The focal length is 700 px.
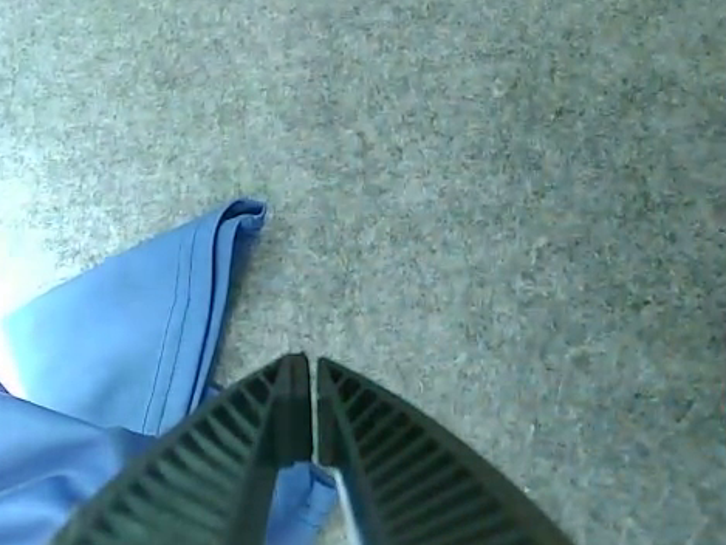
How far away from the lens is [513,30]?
306 millimetres

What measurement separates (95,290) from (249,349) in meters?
0.075

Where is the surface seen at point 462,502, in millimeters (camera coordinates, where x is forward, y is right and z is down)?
(91, 13, 29)

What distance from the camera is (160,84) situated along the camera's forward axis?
12.76 inches

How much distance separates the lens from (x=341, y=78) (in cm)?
31.3

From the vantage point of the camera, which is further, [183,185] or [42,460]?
[183,185]

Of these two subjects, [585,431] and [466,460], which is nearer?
[466,460]

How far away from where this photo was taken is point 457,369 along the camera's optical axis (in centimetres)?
29.7

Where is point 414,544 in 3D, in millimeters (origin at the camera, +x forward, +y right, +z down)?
(84, 6, 32)

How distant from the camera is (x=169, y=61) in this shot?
12.77 inches

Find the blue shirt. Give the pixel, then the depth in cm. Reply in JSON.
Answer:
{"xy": [123, 352], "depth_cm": 30.5}

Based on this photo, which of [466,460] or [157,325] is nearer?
[466,460]

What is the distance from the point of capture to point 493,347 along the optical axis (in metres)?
0.296

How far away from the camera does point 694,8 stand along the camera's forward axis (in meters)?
0.297

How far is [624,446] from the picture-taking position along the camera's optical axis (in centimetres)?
28.7

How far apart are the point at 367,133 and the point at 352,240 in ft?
0.158

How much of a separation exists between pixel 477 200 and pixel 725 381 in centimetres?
12.2

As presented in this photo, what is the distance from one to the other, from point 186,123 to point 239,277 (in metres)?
0.077
